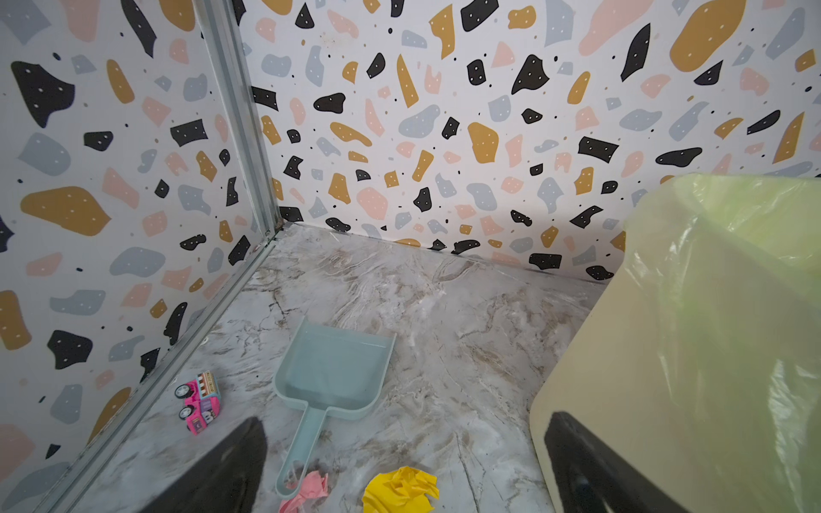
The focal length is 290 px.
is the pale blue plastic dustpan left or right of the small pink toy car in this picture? right
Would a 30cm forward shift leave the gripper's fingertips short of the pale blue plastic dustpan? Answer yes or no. No.
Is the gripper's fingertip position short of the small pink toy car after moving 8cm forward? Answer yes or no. Yes.
